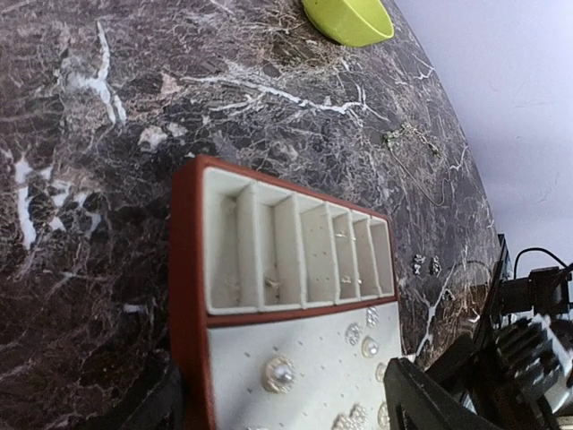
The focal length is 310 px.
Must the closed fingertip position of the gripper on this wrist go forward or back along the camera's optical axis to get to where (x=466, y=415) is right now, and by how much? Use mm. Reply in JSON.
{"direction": "back", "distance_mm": 39}

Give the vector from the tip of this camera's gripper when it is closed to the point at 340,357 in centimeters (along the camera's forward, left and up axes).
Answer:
(3.6, -2.6, -1.0)

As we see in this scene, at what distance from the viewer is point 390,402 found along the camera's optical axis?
0.090 m

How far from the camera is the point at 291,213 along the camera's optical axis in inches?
5.12

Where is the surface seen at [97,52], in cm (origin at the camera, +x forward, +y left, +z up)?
(12.9, 9.8, 8.8)

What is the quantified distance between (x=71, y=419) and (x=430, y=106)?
1.765ft

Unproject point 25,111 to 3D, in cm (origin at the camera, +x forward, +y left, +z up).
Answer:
(10.2, 11.7, 4.8)

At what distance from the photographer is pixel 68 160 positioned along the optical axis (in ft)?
0.372

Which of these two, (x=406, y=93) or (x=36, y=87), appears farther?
(x=406, y=93)

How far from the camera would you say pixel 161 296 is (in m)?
0.128

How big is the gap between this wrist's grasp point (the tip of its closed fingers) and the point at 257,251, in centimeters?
4.7

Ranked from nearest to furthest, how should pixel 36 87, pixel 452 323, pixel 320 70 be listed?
1. pixel 36 87
2. pixel 320 70
3. pixel 452 323

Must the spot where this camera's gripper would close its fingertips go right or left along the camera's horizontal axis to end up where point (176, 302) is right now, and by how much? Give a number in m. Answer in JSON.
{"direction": "left", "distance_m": 0.039}

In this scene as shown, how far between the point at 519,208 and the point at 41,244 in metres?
0.792

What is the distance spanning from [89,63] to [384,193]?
24.4 centimetres

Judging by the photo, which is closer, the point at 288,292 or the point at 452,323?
the point at 288,292

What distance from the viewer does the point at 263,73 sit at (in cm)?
20.4

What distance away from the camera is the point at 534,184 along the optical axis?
20.19 inches

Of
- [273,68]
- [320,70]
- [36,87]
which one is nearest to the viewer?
[36,87]

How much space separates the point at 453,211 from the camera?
0.376 m

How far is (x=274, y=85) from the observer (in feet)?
0.681

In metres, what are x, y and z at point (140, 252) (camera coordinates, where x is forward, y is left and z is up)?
(0.127, 0.062, -0.016)

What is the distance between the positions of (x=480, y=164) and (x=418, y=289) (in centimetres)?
50.1

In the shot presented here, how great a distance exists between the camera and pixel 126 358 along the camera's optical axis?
110 mm

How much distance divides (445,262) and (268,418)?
302 mm

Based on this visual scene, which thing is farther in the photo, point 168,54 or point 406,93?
point 406,93
